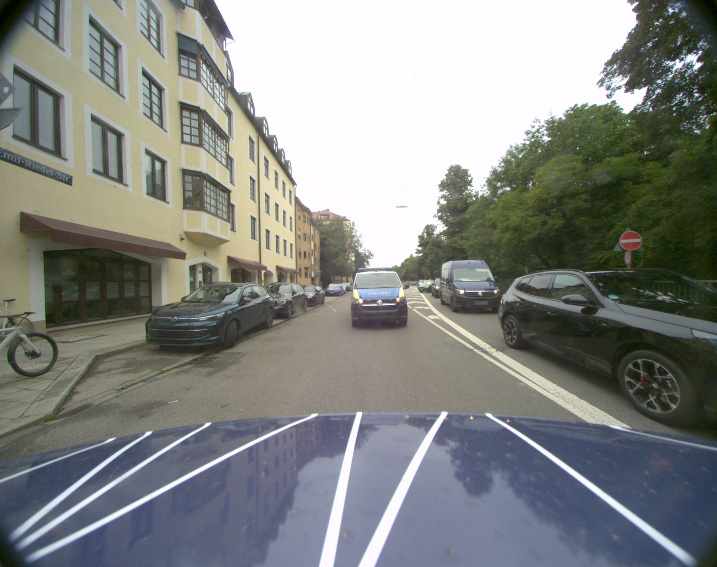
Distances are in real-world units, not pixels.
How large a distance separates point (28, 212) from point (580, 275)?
2689 centimetres

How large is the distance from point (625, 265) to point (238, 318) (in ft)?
62.8

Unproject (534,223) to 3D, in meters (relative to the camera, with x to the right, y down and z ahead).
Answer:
(10.57, -3.82, 15.24)

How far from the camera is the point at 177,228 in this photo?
38.6ft

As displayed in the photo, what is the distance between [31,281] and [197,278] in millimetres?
7119

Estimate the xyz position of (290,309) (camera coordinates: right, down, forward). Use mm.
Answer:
(-3244, 1071, 11715)

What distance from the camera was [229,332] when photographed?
6.19 meters

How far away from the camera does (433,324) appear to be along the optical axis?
941 centimetres

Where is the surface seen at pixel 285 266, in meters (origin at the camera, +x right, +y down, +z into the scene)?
(-8.49, -2.22, 28.61)

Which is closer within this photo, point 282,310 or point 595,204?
point 282,310

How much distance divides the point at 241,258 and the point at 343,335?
536 inches

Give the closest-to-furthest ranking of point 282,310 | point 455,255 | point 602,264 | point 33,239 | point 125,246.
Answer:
point 33,239
point 125,246
point 282,310
point 602,264
point 455,255

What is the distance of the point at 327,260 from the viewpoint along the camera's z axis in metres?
63.1

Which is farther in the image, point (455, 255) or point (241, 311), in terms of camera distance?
point (455, 255)

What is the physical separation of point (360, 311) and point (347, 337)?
0.88 metres

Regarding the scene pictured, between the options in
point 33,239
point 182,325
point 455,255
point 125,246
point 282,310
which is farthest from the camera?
point 455,255

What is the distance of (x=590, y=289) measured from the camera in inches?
154

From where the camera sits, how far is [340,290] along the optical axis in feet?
94.7

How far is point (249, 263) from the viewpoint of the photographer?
18.3 m

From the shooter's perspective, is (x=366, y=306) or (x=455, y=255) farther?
(x=455, y=255)

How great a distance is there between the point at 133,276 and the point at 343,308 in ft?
33.3

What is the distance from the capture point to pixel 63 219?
23.7ft

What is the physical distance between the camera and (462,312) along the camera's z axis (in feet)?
40.5
